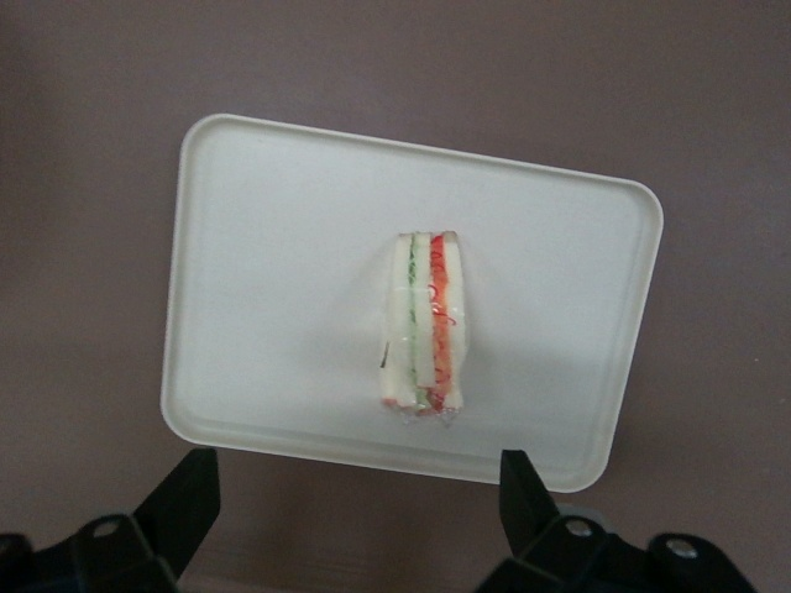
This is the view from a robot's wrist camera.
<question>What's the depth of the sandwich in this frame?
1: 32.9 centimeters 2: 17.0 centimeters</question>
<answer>1</answer>
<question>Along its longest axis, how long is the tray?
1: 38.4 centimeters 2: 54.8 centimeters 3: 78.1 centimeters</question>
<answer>1</answer>
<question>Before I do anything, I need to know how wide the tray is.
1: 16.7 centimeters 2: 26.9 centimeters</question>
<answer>2</answer>
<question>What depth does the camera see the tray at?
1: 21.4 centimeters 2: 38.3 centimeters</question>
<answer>2</answer>
